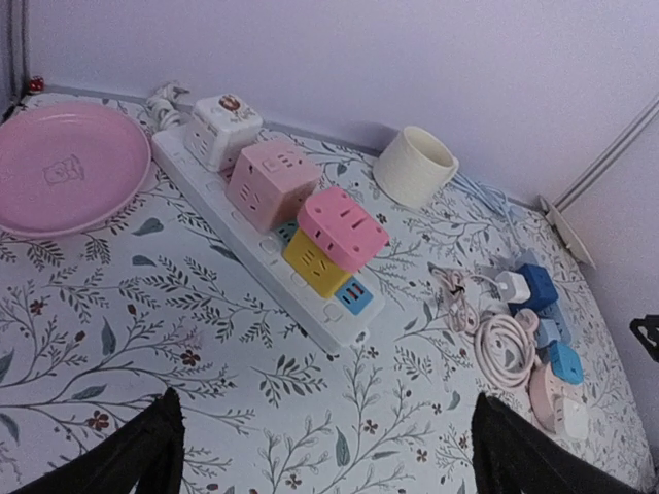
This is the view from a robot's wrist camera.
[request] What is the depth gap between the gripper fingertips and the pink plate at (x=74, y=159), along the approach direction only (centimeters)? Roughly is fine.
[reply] Around 25 centimeters.
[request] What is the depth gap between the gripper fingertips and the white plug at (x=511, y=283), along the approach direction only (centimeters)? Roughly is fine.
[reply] Around 31 centimeters.
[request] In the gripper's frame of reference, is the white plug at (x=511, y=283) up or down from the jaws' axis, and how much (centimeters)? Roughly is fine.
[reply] 15 centimeters down.
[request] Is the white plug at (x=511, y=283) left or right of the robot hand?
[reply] Right.
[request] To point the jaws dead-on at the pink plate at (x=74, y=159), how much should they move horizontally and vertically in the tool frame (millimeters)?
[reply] 272 millimeters left, 38 millimeters up.
